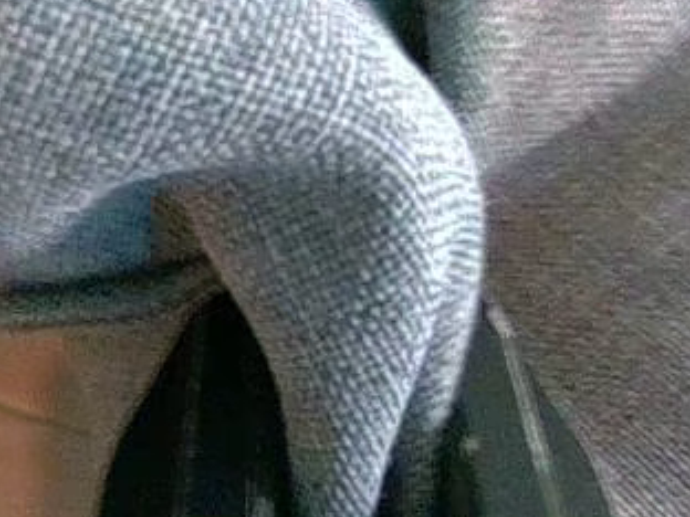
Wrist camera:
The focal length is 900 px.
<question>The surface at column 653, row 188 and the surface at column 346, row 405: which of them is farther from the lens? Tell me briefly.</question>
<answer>The surface at column 653, row 188 is further.</answer>
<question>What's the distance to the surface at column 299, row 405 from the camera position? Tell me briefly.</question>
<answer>The depth is 2.8 in.</answer>
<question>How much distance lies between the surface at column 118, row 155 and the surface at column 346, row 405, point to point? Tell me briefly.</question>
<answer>roughly 1.0 in</answer>
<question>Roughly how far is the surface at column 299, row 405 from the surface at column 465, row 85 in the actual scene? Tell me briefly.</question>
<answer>Approximately 1.2 in.</answer>
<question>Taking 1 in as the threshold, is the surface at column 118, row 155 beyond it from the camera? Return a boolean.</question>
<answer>True</answer>
